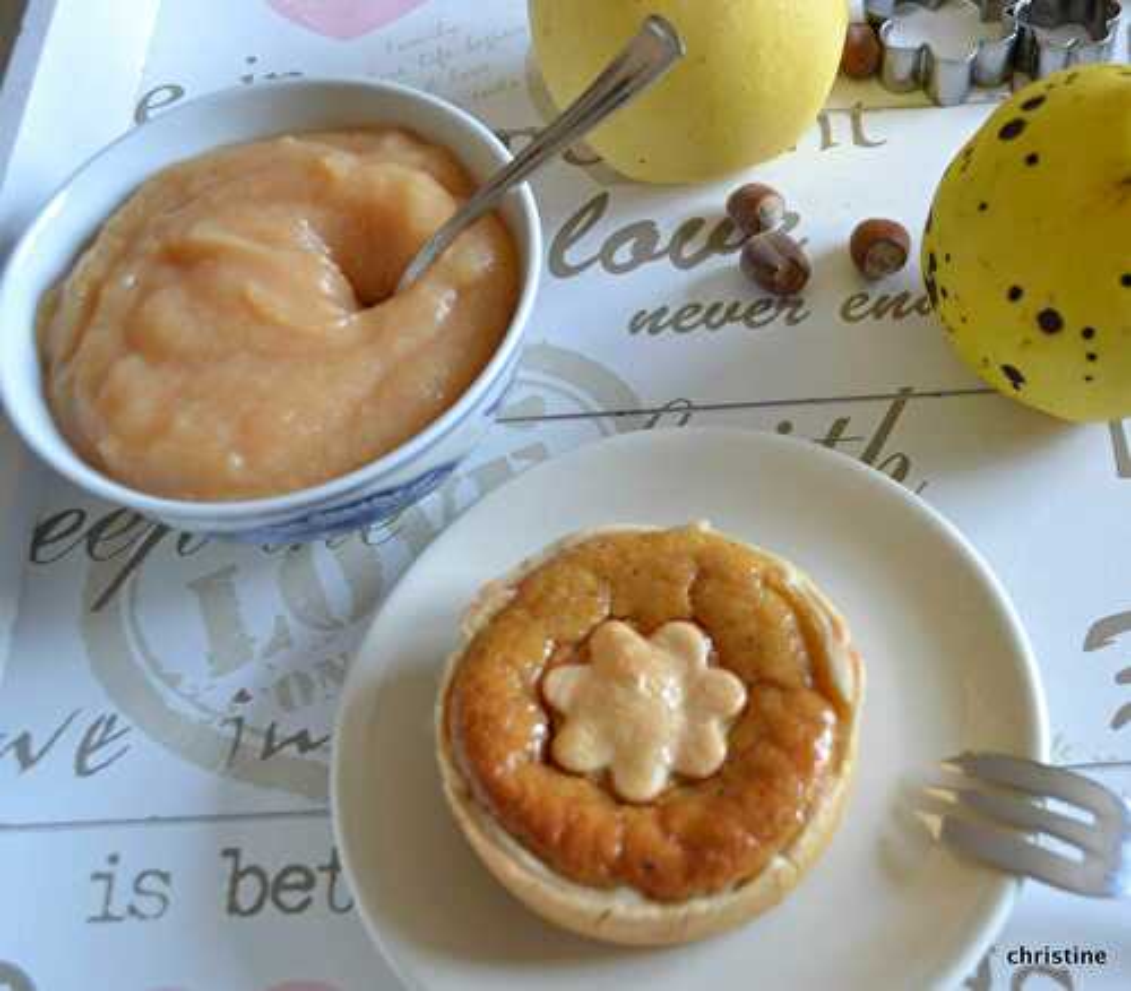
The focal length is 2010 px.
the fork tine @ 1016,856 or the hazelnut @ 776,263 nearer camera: The fork tine
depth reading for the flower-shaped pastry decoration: 17 in
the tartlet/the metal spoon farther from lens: The metal spoon
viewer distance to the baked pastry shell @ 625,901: 17 in
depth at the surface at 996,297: 19 in
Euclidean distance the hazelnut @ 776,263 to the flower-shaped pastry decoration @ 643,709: 6 in
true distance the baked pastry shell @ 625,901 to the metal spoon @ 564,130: 8 in
